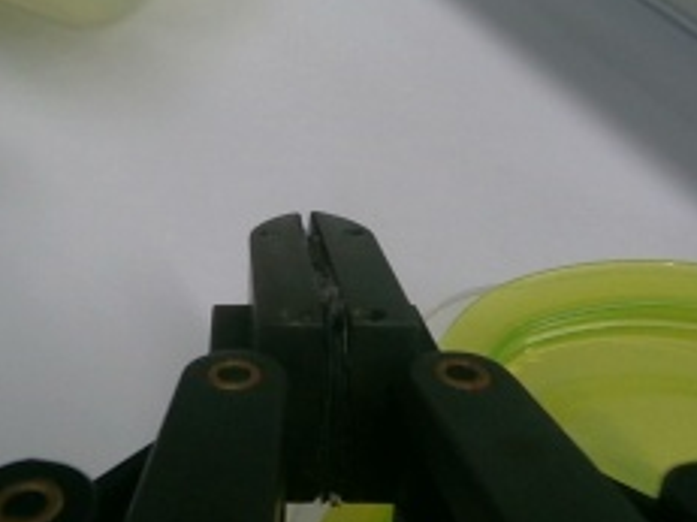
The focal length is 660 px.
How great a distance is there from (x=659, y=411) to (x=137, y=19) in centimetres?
18.3

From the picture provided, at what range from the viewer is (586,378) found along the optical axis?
15.6 cm

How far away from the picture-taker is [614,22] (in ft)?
0.677

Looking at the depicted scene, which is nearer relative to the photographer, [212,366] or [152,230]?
[212,366]

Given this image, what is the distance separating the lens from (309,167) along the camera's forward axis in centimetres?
18.4

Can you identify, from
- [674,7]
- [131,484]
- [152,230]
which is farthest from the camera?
[674,7]

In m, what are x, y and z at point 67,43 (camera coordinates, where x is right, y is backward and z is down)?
(-0.091, -0.200, -0.071)

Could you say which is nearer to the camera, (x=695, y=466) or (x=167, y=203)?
(x=695, y=466)

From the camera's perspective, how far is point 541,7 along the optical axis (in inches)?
8.20

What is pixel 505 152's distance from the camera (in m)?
0.187

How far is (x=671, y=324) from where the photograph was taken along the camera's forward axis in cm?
15.8

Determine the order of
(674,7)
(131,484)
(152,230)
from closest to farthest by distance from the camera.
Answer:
(131,484)
(152,230)
(674,7)

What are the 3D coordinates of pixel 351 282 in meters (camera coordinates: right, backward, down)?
(0.000, -0.091, 0.003)

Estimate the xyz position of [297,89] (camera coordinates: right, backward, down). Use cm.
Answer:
(-1.6, -19.5, -5.2)

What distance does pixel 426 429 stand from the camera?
2.76 inches

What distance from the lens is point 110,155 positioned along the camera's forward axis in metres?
0.184

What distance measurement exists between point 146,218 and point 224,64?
5.7cm

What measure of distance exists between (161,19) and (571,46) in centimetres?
12.7

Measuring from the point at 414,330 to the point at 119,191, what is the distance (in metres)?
0.125

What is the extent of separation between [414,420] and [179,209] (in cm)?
12.1

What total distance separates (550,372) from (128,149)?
127 mm

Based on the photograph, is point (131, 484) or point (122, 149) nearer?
point (131, 484)

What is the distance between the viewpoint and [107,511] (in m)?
0.060
